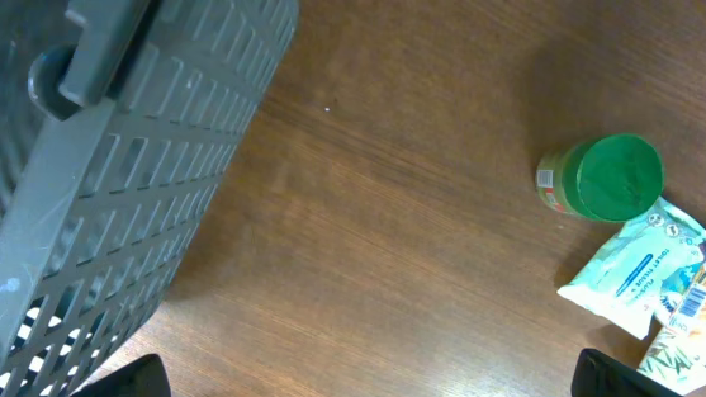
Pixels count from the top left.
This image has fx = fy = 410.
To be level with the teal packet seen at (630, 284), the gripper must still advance 232 millimeters.
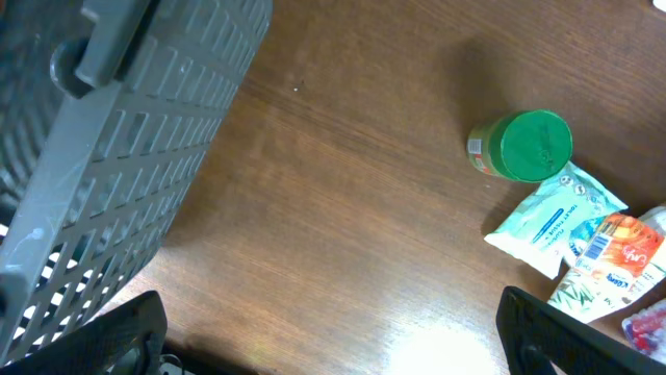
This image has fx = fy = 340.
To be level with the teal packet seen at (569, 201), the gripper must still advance 235 millimeters.
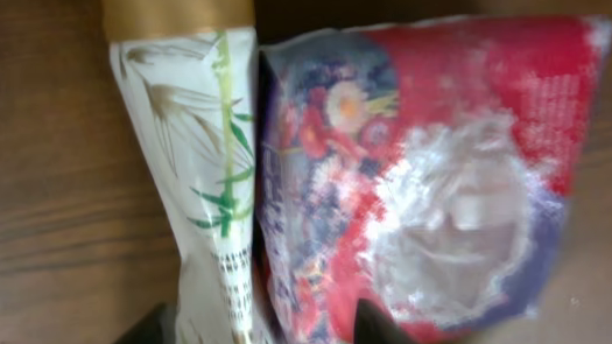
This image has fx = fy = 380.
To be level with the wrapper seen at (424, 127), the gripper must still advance 43 millimeters.
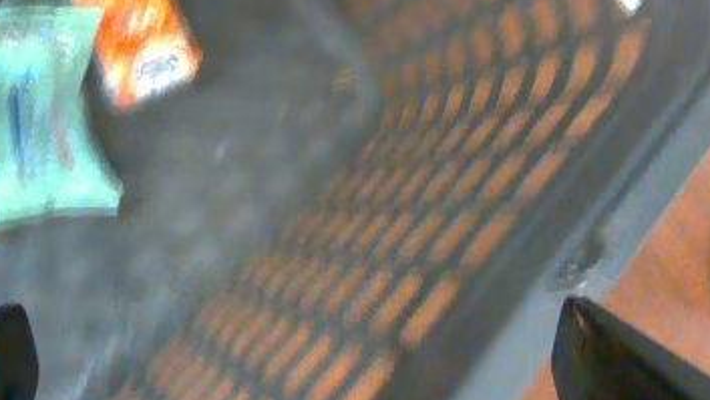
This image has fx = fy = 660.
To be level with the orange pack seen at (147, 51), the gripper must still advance 314 millimeters.
